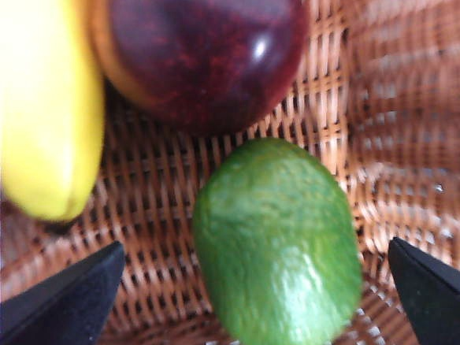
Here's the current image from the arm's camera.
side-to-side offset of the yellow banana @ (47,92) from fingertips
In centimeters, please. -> left 6.3 cm
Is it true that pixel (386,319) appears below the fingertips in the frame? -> yes
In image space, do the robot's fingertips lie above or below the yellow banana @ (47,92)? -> below
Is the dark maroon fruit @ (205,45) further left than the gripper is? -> yes
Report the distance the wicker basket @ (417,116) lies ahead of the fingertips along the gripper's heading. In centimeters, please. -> 3.5 cm
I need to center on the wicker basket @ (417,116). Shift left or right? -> right
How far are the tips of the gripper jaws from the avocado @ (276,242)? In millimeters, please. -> 24 mm
